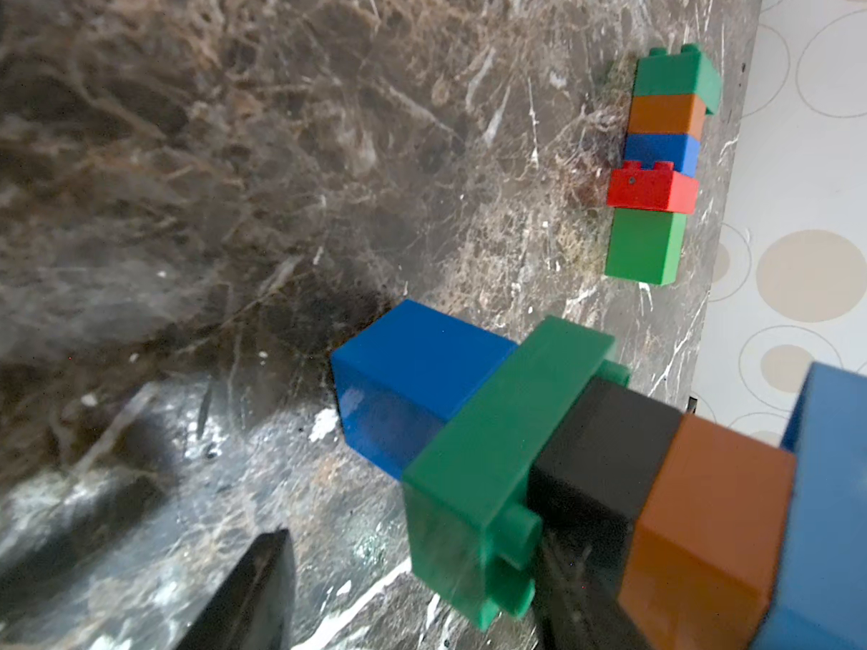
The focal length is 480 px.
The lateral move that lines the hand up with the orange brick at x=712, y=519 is 5.1 cm to the right.
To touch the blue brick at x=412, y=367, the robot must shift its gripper 0.1 cm to the right, 1.7 cm up and 3.5 cm forward.
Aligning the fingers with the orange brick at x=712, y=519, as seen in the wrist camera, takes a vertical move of 1.8 cm up.
